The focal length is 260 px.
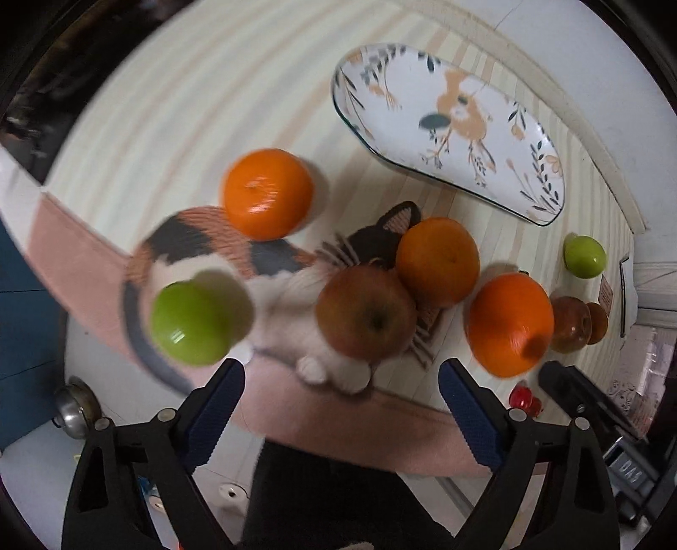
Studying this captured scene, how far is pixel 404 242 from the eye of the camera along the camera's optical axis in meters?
0.193

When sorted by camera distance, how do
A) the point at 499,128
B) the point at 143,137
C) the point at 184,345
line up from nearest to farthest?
the point at 184,345 < the point at 143,137 < the point at 499,128

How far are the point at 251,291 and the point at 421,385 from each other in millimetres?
170

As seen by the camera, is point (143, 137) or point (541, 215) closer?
point (143, 137)

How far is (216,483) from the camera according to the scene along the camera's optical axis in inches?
35.05

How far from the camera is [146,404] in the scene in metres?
0.851

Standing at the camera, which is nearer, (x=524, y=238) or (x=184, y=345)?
(x=184, y=345)

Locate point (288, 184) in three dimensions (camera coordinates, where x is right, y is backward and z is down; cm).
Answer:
(-3.3, -15.4, -6.5)

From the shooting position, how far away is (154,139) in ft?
0.583

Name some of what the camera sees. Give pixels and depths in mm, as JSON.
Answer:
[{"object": "cat mat", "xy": [191, 241], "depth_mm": 189}, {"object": "striped cloth", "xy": [169, 119], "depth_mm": 179}]

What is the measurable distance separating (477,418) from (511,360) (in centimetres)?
14.0

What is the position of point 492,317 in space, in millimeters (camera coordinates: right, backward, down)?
(124, -185, 25)

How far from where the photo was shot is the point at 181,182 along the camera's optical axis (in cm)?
18.5

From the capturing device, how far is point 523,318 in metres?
0.169

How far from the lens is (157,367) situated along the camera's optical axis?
18.6 centimetres

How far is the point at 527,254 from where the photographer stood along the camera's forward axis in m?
0.234

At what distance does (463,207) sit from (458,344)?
0.429 feet

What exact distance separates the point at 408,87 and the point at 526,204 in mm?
177
